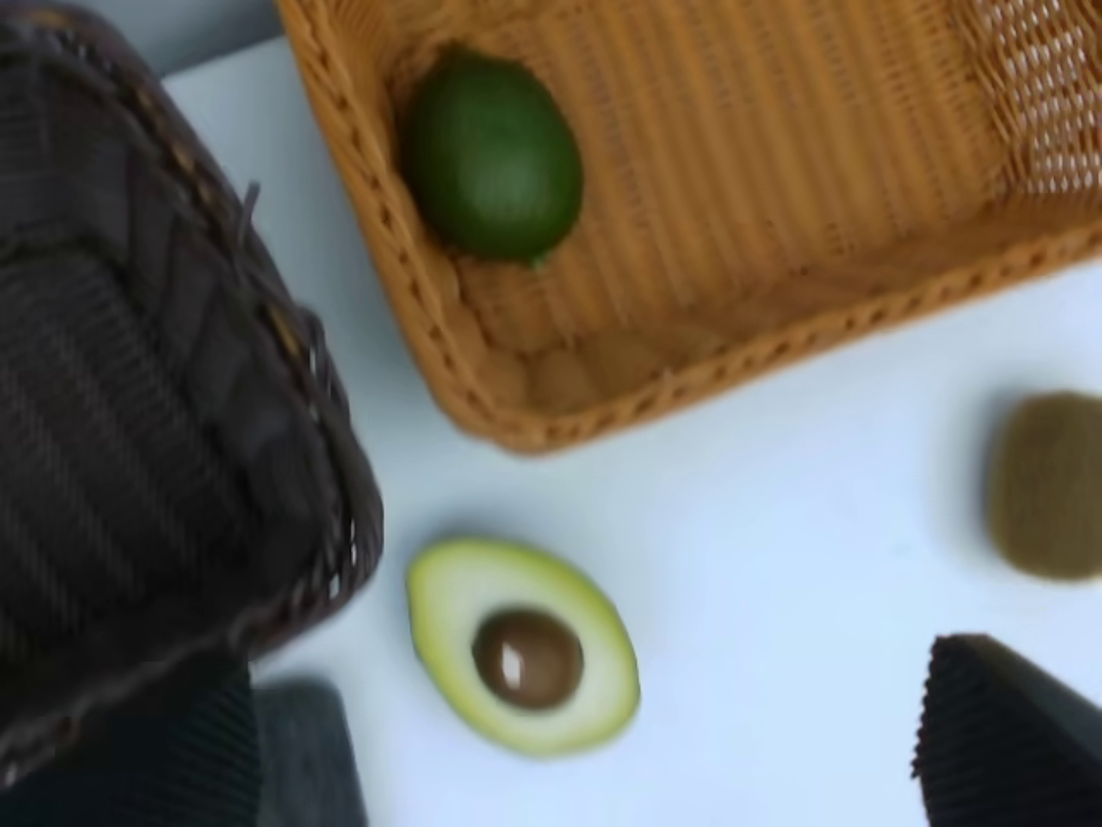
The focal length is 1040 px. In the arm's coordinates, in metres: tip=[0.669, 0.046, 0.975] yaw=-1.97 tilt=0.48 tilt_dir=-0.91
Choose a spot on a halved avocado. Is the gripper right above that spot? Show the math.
Halved avocado: at (524, 645)
Where the gripper would land: (386, 513)
Gap right in the picture ≈ 0.042 m
Gap up in the picture ≈ -0.043 m
Picture right, in the arm's axes = (cos(yaw), sin(yaw)) = (cos(-1.97), sin(-1.97)) = (-0.389, -0.921)
Picture up, in the arm's axes = (-sin(yaw), cos(yaw)) = (0.921, -0.389)
Move = gap right × picture right + gap up × picture up = 0.042 × (-0.389, -0.921) + (-0.043) × (0.921, -0.389) = (-0.056, -0.022) m
Target = tip + move = (0.669, 0.046) + (-0.056, -0.022) = (0.613, 0.024) m
Length of the move = √((-0.056)² + (-0.022)²) = 0.060 m
Lined up (within 0.02 m)? 0.060 ≥ 0.02, so no
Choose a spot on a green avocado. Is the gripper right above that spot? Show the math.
Green avocado: at (493, 157)
Where the gripper would land: (386, 513)
Gap right in the picture ≈ 0.031 m
Gap up in the picture ≈ 0.119 m
Picture right, in the arm's axes = (cos(yaw), sin(yaw)) = (cos(-1.97), sin(-1.97)) = (-0.389, -0.921)
Picture up, in the arm's axes = (-sin(yaw), cos(yaw)) = (0.921, -0.389)
Move = gap right × picture right + gap up × picture up = 0.031 × (-0.389, -0.921) + 0.119 × (0.921, -0.389) = (0.098, -0.075) m
Target = tip + move = (0.669, 0.046) + (0.098, -0.075) = (0.767, -0.029) m
Length of the move = √(0.098² + (-0.075)²) = 0.123 m
Lined up (within 0.02 m)? 0.123 ≥ 0.02, so no
